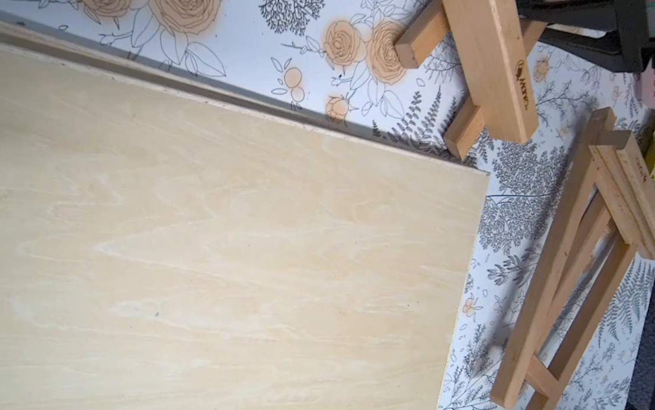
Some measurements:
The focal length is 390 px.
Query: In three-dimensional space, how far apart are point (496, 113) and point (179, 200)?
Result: 24.2 centimetres.
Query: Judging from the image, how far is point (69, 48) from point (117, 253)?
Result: 9.6 centimetres.
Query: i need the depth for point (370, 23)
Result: 28.1 centimetres.
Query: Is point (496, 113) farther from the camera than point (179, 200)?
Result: Yes.
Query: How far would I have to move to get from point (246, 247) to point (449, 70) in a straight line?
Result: 20.8 centimetres.
